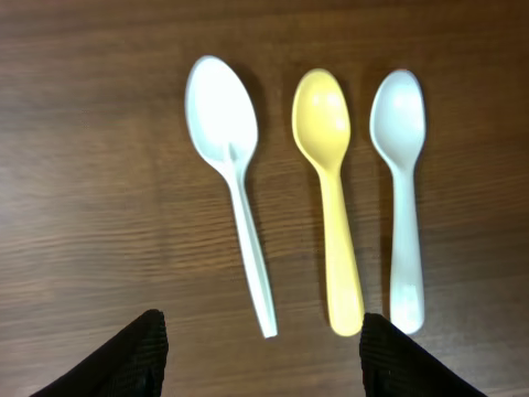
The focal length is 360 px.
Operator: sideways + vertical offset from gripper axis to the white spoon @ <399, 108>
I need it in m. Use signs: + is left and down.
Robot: [-0.079, -0.032]
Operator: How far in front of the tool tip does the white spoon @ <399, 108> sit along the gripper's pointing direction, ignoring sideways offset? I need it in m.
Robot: 0.139
